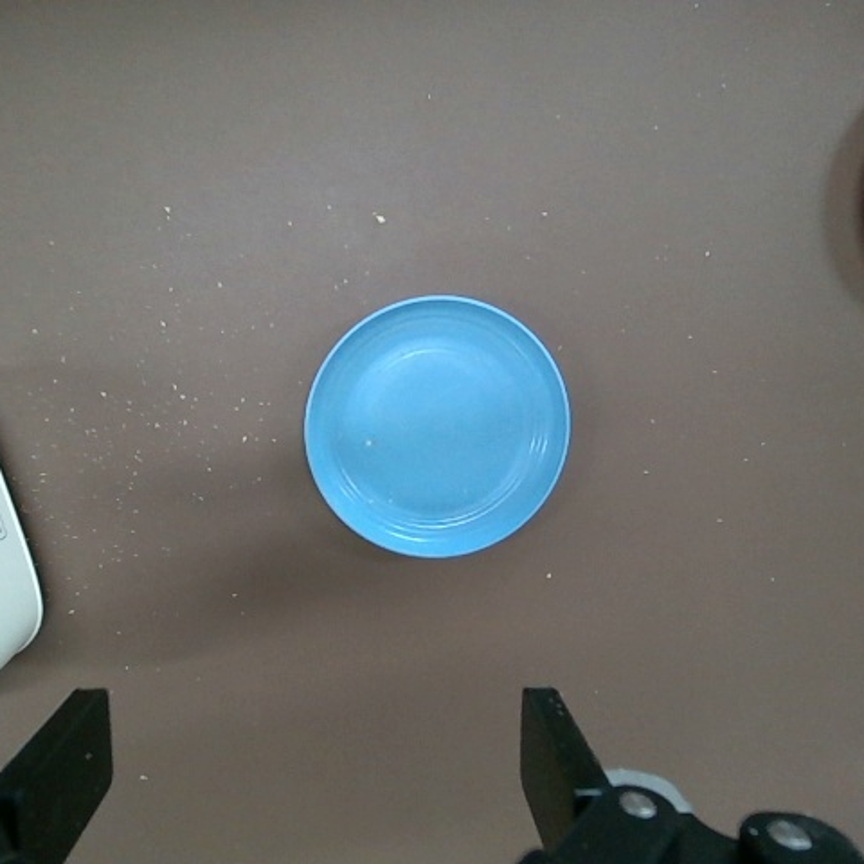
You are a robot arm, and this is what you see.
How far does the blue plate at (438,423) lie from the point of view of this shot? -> around 53.4 cm
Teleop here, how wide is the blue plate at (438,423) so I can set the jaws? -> around 19.7 cm
